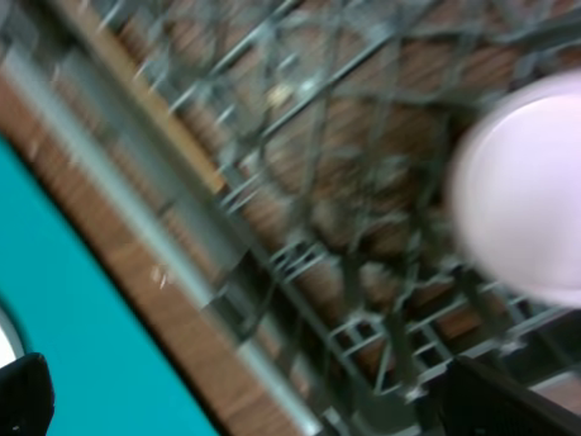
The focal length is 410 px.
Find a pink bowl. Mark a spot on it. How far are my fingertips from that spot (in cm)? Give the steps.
Where the fingertips would meet: pixel (244, 377), depth ≈ 9.5 cm
Pink bowl: pixel (551, 188), depth ≈ 17.3 cm
Ahead = object depth − fingertip depth = 17.3 − 9.5 = 7.8 cm
Right of the fingertips ≈ 13.0 cm
Down from the fingertips ≈ -5.1 cm
Total distance = √(ahead² + right² + down²) = √(7.8² + 13.0² + (-5.1)²) = 16.0 cm
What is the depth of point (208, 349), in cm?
34.7
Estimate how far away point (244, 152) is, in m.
0.278
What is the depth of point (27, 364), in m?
0.086
